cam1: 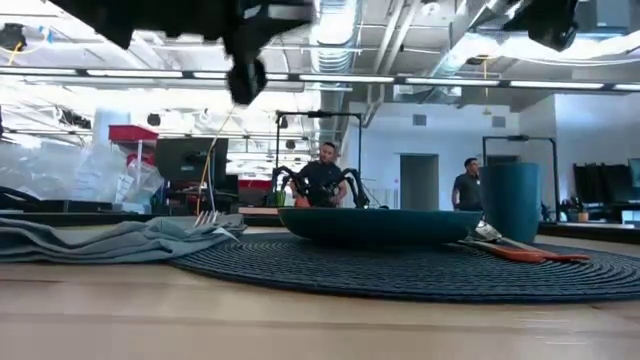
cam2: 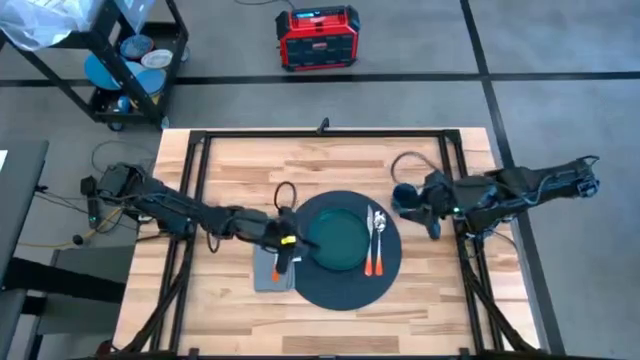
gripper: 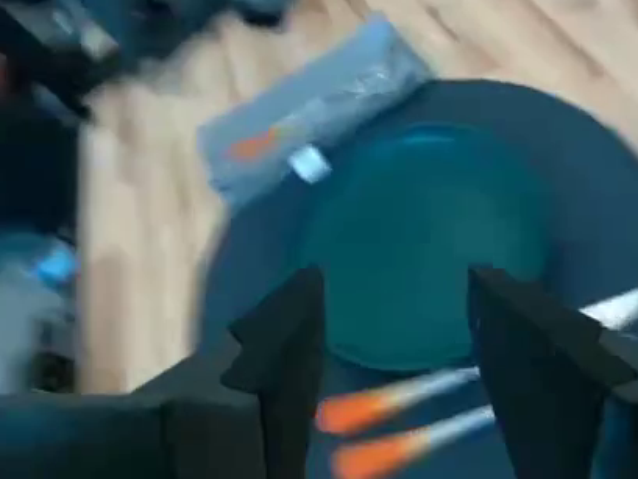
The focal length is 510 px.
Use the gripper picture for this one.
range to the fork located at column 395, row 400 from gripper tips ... 26.5 centimeters
